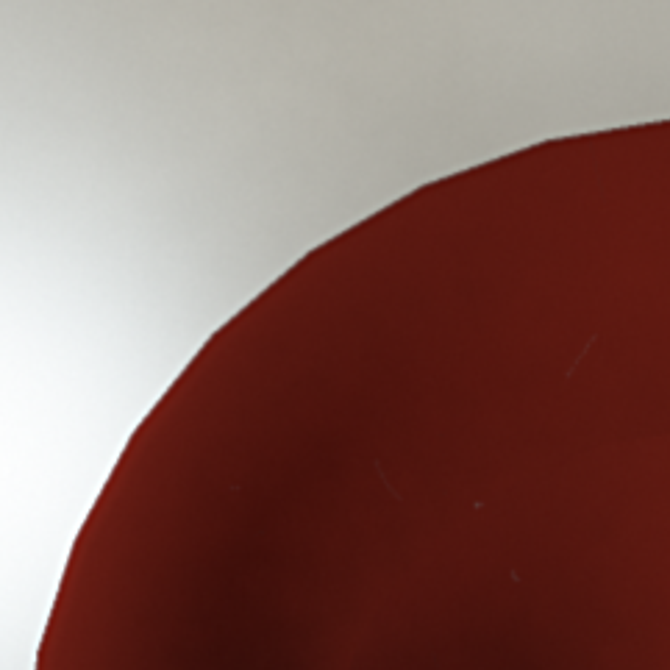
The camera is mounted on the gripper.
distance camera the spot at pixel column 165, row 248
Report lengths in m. 0.167 m
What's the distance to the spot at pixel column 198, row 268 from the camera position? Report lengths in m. 0.166 m
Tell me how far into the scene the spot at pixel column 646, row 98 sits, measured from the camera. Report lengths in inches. 6.3 in
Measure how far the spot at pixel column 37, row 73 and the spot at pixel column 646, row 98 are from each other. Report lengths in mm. 91 mm
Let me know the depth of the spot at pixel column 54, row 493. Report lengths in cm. 16.8 cm
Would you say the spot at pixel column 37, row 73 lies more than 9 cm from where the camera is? Yes
